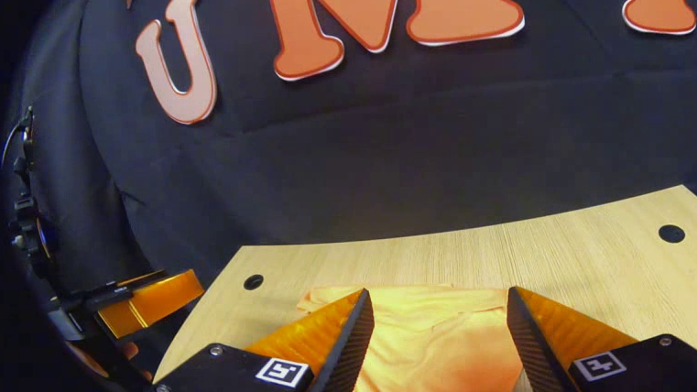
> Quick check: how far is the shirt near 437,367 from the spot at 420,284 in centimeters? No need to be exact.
17 centimeters
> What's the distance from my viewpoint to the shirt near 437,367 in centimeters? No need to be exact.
29 centimeters
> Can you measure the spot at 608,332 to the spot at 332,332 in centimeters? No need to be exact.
11 centimeters
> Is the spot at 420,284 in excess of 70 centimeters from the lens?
no
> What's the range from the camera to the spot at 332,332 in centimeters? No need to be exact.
11 centimeters
